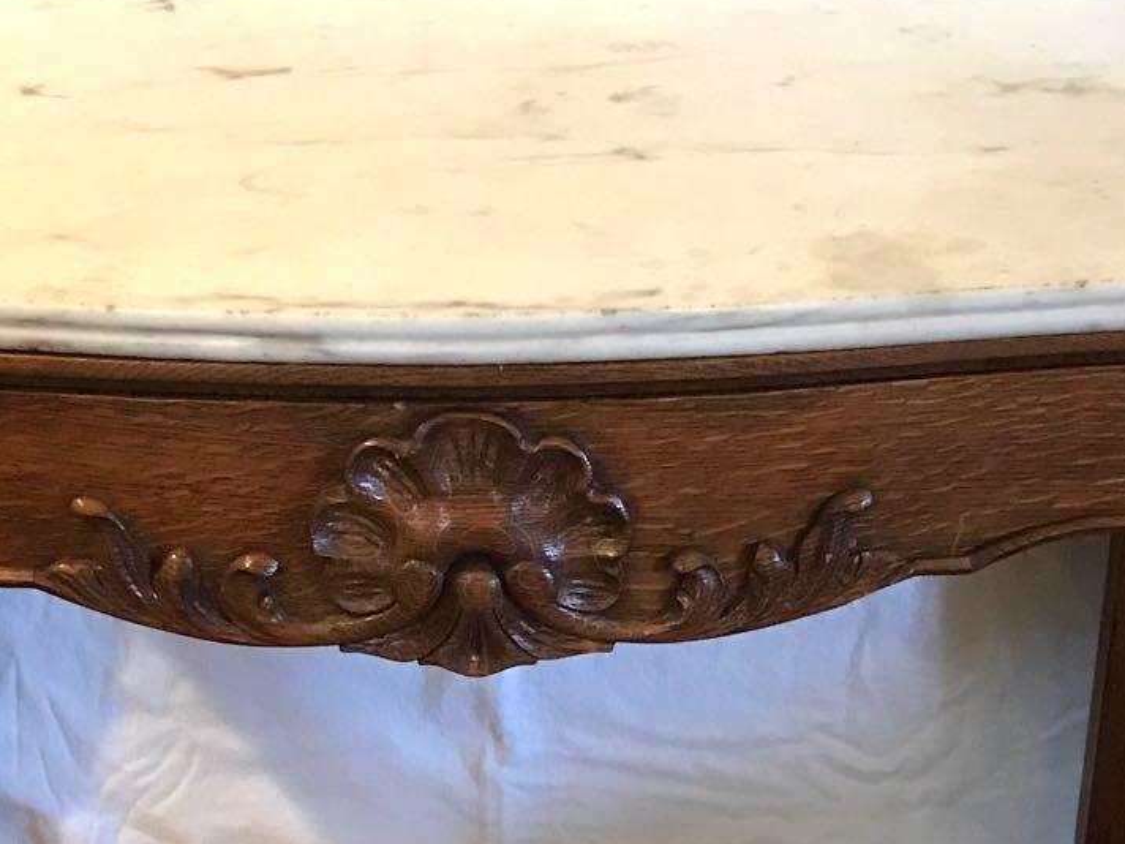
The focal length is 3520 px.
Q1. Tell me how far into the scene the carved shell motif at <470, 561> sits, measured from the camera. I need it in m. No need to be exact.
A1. 1.7

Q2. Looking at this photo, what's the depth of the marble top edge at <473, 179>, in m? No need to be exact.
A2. 1.8

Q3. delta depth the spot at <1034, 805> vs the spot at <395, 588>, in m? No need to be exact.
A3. 0.6

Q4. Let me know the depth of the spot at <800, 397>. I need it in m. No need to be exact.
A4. 1.7

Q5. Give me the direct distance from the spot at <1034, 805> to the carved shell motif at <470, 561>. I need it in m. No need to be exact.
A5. 0.8

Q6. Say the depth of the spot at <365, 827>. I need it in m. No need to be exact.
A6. 2.4

